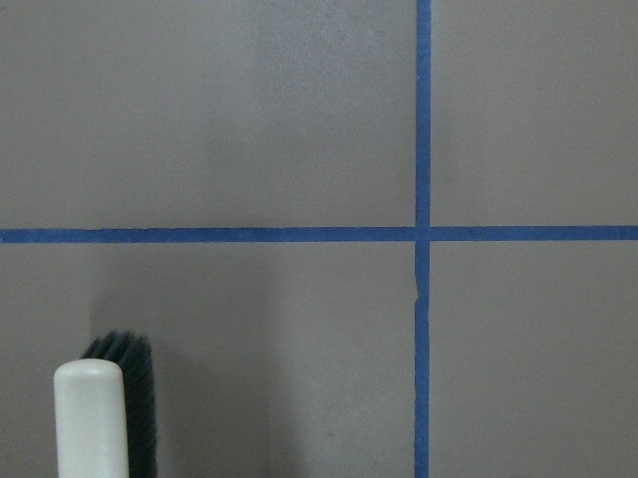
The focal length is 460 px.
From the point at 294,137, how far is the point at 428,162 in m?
0.091

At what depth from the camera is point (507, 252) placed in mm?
312

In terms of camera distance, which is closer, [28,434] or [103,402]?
[103,402]

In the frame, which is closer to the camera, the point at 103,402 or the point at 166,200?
the point at 103,402

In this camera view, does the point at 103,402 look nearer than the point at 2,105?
Yes

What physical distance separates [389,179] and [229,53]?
13.6cm

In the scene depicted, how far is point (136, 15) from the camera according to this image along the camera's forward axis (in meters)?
0.307

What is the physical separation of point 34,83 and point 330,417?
302mm

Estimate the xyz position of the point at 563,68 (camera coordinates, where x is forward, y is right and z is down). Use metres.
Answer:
(0.307, 0.162, -0.113)

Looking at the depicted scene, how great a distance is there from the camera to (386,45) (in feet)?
1.007

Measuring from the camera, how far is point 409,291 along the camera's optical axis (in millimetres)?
313

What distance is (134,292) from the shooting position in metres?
0.314

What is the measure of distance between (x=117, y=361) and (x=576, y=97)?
0.349 m

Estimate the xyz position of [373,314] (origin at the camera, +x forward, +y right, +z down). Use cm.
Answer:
(31.4, 3.6, 5.2)

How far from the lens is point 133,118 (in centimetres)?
30.9

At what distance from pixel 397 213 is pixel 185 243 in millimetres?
144

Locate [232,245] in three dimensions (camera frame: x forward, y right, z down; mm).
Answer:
(312, -59, 5)

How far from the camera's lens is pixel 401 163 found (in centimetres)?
31.0

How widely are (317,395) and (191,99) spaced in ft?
0.717

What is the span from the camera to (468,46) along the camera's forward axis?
0.307m

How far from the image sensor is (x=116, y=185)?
0.311m
